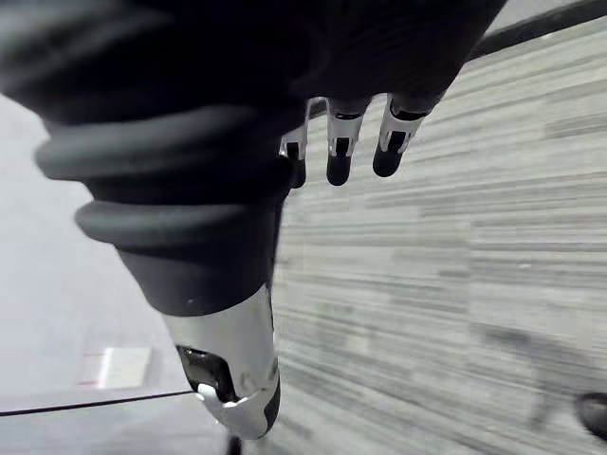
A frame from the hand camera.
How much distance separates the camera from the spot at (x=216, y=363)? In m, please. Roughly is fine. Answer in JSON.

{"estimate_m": 0.07}

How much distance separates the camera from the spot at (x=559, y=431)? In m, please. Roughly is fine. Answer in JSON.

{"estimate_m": 0.45}

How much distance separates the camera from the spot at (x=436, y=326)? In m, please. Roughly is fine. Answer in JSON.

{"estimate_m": 0.62}

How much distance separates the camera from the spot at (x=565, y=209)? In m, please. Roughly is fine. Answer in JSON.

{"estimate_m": 0.52}

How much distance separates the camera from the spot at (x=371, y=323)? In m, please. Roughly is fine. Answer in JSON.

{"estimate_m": 0.73}

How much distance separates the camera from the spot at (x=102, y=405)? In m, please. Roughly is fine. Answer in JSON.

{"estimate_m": 0.59}

